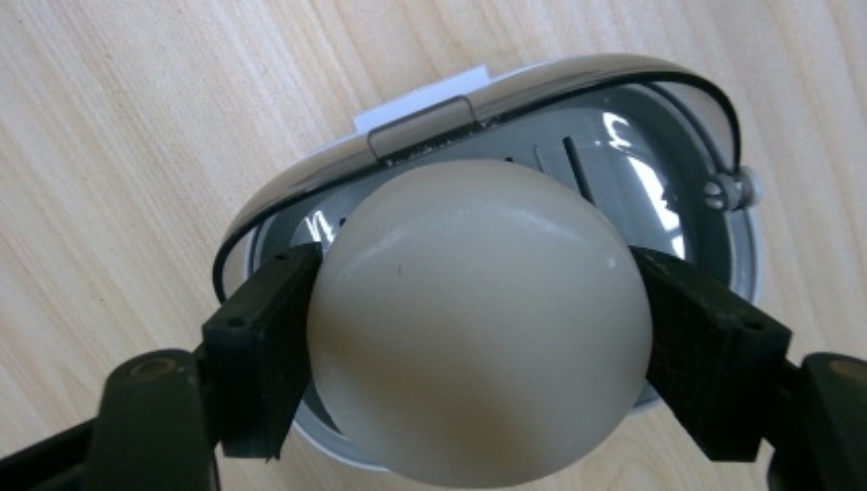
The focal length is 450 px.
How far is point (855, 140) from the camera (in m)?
0.141
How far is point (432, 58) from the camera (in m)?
0.140
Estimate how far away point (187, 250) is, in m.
0.161
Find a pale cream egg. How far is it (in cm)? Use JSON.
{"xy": [475, 338], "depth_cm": 7.7}
